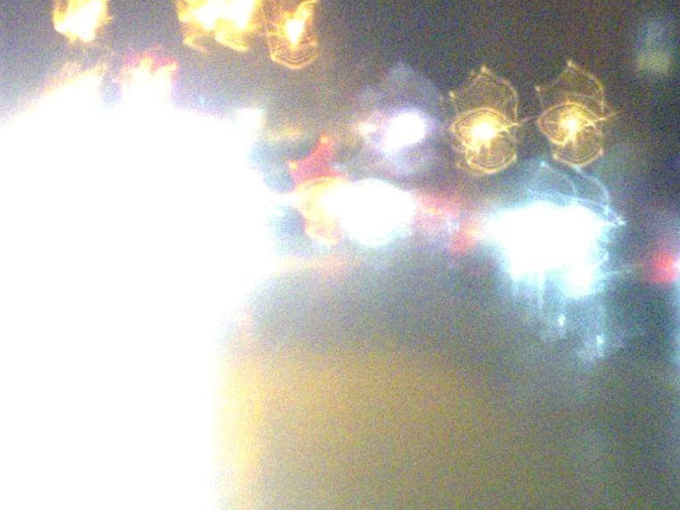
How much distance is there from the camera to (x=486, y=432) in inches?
703

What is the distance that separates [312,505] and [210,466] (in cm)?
137

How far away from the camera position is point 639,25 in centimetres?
3869

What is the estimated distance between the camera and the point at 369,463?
1592 centimetres

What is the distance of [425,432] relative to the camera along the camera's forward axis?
17.5 m

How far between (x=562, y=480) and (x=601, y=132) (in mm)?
24483

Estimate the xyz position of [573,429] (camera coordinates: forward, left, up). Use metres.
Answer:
(17.10, -1.31, -0.98)

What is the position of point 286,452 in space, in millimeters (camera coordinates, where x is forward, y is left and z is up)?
(16079, 282, -1036)

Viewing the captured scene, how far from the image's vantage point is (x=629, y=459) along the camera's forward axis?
16.0 m

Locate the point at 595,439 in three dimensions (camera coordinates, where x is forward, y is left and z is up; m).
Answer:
(17.04, -1.43, -1.03)

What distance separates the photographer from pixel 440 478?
15074mm

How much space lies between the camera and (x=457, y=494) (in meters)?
14.2

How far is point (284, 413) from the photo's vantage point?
18215mm

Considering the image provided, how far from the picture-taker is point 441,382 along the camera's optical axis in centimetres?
2091

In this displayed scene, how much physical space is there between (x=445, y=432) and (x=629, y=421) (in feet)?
4.04

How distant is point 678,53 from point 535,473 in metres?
24.1

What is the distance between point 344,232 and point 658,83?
602 inches

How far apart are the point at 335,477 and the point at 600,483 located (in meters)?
1.31
